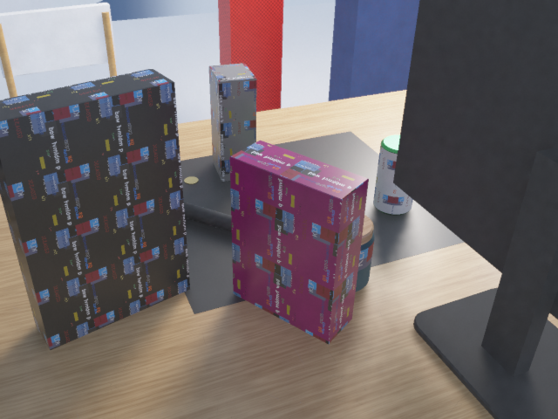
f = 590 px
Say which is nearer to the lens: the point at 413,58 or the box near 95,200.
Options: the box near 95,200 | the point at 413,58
the box near 95,200
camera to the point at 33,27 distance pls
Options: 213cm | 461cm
213cm
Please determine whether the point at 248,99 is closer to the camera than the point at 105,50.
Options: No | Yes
Yes
